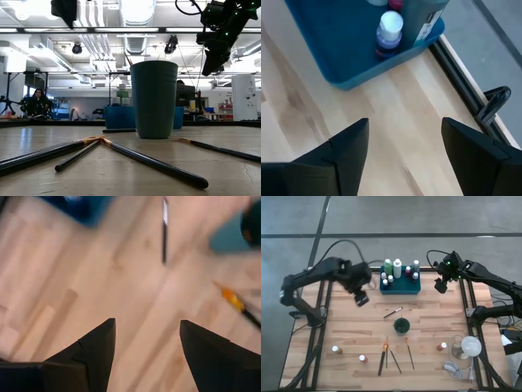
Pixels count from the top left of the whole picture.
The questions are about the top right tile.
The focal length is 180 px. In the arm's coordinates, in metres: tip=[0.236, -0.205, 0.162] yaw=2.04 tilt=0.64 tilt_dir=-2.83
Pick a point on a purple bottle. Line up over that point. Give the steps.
Purple bottle: pixel (388, 33)
Going straight down, the gripper lands at: (386, 138)
Gap right in the image ~ -0.007 m
Gap up in the image ~ 0.116 m
Image right, in the arm's axes = (cos(yaw), sin(yaw)) = (cos(2.04), sin(2.04)) = (-0.452, 0.892)
Image up, in the arm's axes = (-sin(yaw), cos(yaw)) = (-0.892, -0.452)
Move = gap right * image right + gap up * image up = -0.007 * (-0.452, 0.892) + 0.116 * (-0.892, -0.452) = (-0.100, -0.059) m
Goal = tip + move = (0.236, -0.205) + (-0.100, -0.059) = (0.136, -0.264) m
Distance to move = sqrt((-0.100)**2 + (-0.059)**2) = 0.116 m
Lined up already (within 0.02 m)? 0.116 >= 0.02, so no
